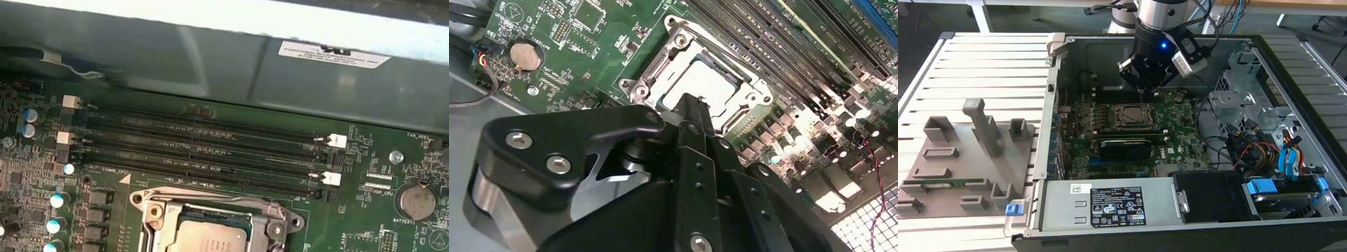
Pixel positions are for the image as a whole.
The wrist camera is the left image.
* **the round coin battery at (415, 200) width (inches):** 0.9
* **camera range to the round coin battery at (415, 200) (inches):** 8.3
